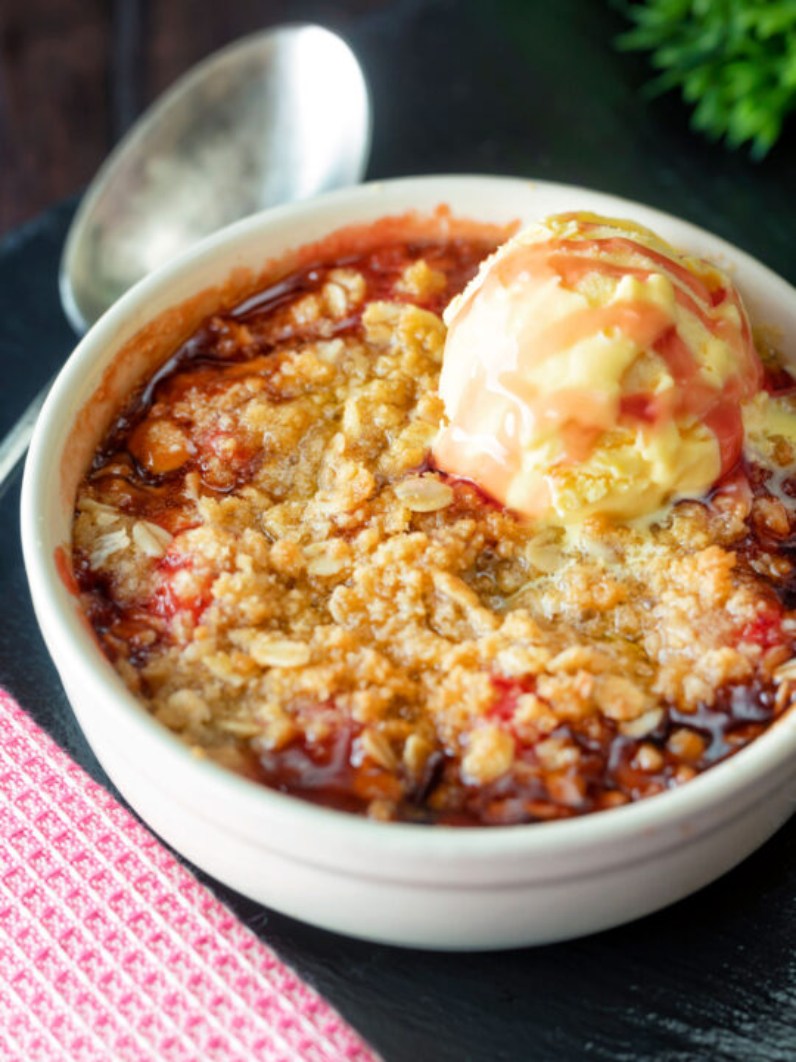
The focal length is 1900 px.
depth to the point at column 491, row 96 = 382 mm
greater camera distance (the spoon bowl located at column 218, row 158, the ice cream scoop located at column 593, row 373) = the spoon bowl
distance the ice cream scoop located at column 593, row 373 to the spoon bowl located at column 218, row 158 = 122 mm
camera-to-point at column 525, row 28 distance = 395 mm
the point at column 562, row 80 range from camera = 387 mm
